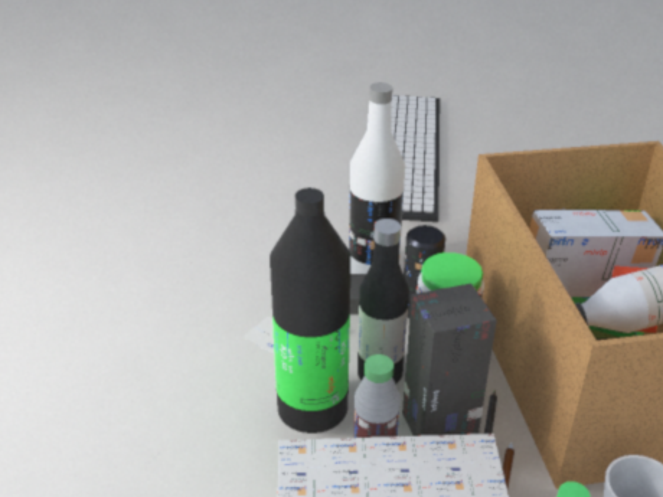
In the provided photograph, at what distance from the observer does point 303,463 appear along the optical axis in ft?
2.860

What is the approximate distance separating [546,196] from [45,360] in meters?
0.710

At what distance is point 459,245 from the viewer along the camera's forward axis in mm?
1327

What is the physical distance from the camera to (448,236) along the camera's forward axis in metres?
1.346

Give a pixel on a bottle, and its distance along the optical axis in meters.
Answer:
[375,179], 1.133 meters

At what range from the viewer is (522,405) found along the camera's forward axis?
1.034m

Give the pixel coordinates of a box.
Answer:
(595,245)

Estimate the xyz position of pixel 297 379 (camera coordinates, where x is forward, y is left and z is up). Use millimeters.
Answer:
(965, 39, -150)

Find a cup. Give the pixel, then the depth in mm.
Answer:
(643,494), 889 mm

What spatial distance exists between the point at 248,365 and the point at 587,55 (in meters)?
1.231

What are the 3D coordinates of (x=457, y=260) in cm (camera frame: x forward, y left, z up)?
(106.5, -16.0, -1.5)

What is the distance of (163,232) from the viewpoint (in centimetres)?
135.3

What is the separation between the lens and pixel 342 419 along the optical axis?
40.53 inches

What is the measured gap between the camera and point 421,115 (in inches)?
64.74

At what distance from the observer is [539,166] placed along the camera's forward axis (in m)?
1.138
